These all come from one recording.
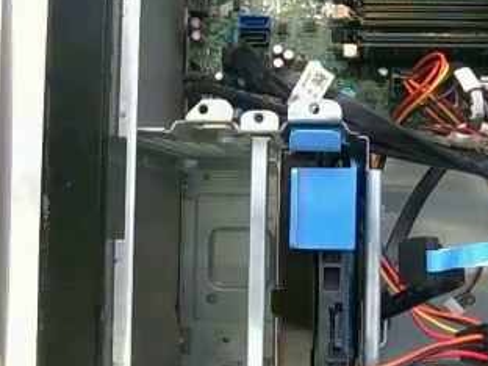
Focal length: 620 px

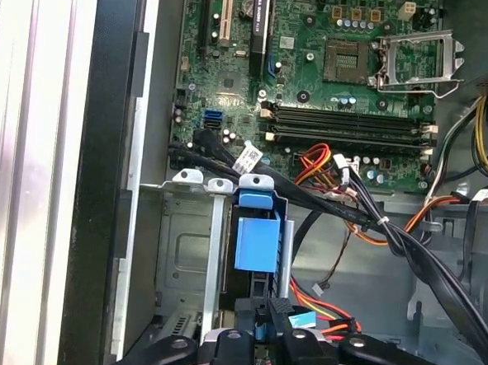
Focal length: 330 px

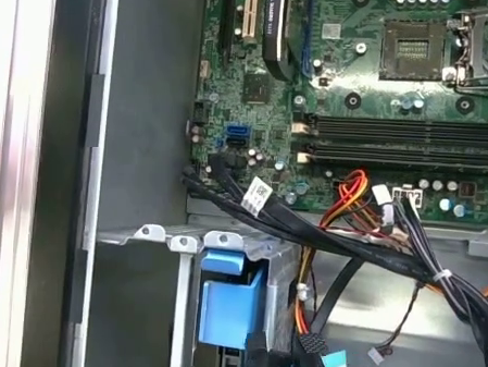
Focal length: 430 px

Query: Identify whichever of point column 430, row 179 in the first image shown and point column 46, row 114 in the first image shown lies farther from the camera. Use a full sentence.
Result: Of point column 430, row 179 in the first image shown and point column 46, row 114 in the first image shown, the more remote from the camera is point column 430, row 179 in the first image shown.
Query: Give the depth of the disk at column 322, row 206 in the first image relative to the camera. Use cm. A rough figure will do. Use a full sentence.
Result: The z-distance from the camera to the disk at column 322, row 206 in the first image is 20 cm.
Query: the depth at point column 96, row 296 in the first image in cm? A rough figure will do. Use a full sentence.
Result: The distance between the lens and point column 96, row 296 in the first image is 19 cm.
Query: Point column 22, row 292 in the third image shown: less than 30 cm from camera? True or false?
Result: false
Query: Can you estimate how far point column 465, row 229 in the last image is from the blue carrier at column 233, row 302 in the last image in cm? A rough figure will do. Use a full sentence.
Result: The actual distance between the blue carrier at column 233, row 302 in the last image and point column 465, row 229 in the last image is close to 19 cm.
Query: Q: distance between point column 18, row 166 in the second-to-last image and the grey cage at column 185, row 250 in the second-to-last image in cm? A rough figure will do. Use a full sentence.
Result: distance from point column 18, row 166 in the second-to-last image to the grey cage at column 185, row 250 in the second-to-last image is roughly 19 cm
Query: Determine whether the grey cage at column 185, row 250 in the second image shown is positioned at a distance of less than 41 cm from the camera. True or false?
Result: true
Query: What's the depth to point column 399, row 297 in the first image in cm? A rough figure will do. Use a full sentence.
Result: Looking through the camera, point column 399, row 297 in the first image is about 24 cm away.
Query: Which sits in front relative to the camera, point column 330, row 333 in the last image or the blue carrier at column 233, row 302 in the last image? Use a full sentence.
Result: Of point column 330, row 333 in the last image and the blue carrier at column 233, row 302 in the last image, the one in front from the camera's view is the blue carrier at column 233, row 302 in the last image.
